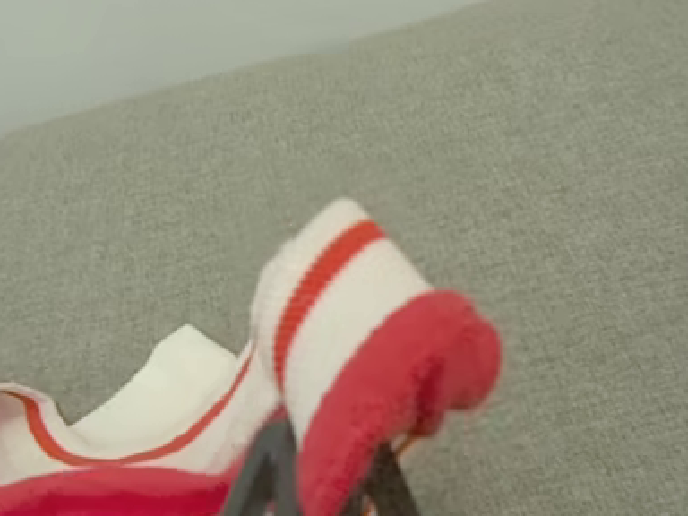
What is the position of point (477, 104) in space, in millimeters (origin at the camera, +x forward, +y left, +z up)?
(303, -44, 49)

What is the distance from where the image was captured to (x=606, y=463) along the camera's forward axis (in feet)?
0.612

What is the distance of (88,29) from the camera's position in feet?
1.725

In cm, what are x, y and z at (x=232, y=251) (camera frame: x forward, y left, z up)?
(26.5, 3.3, 0.2)

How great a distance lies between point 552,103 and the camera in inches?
11.53

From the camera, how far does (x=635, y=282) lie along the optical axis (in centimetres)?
22.5

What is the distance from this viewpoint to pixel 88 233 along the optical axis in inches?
11.43

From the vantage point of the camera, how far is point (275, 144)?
31.0 centimetres

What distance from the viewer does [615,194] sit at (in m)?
0.252

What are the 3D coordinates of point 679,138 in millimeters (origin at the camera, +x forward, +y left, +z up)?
(266, -98, 34)

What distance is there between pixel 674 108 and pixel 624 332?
9.5cm

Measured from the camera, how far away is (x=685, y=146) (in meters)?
0.263

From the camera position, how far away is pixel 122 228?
0.948 ft

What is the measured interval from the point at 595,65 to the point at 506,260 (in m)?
0.100

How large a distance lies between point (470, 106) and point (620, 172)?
0.063 metres

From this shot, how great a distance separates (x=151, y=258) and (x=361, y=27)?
1.031 ft

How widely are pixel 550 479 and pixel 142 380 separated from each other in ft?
0.351
